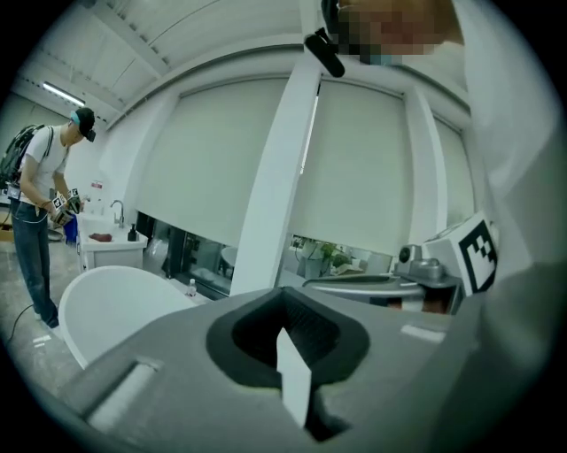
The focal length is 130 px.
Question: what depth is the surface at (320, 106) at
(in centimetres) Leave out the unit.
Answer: 80.6

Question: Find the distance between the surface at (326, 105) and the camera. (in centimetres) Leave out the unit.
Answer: 80.0

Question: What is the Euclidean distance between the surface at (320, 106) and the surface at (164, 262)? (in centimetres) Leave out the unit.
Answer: 193.6

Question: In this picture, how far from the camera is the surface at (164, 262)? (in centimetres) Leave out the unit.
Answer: 102.0

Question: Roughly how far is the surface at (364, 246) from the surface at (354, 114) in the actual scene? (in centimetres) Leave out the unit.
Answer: 96.3

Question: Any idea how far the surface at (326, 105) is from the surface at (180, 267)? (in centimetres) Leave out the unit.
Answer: 192.1

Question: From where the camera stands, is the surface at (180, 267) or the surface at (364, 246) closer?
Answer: surface at (364, 246)

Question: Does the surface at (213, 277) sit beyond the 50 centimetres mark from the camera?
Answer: Yes

